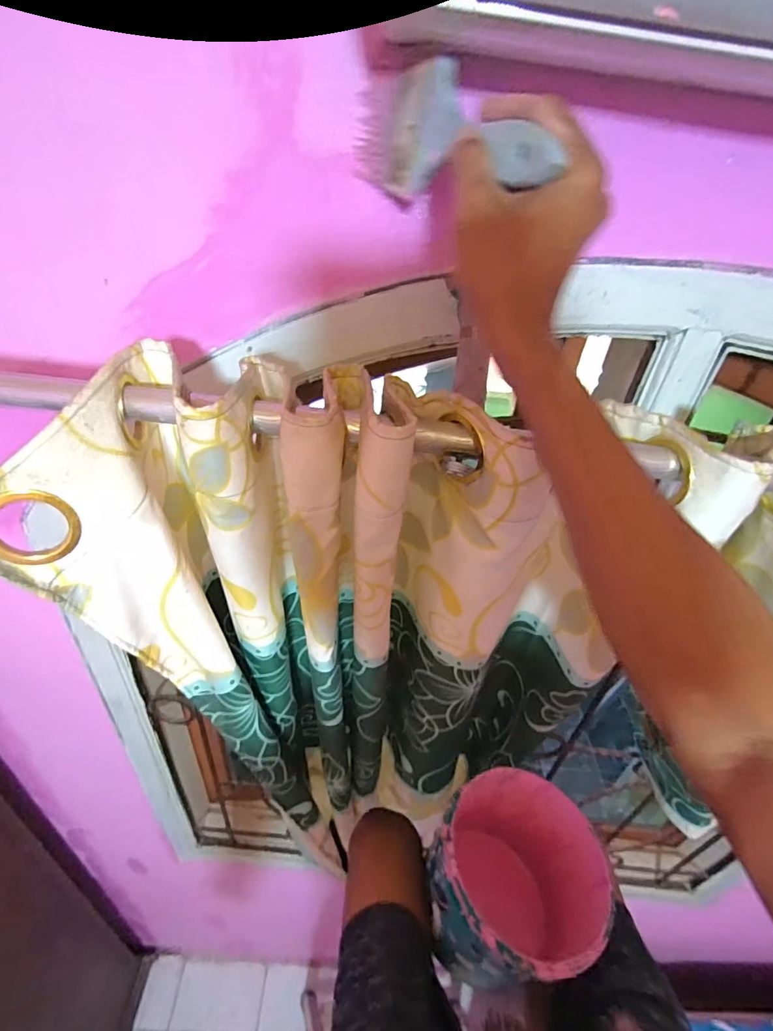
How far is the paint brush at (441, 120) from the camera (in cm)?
27.8
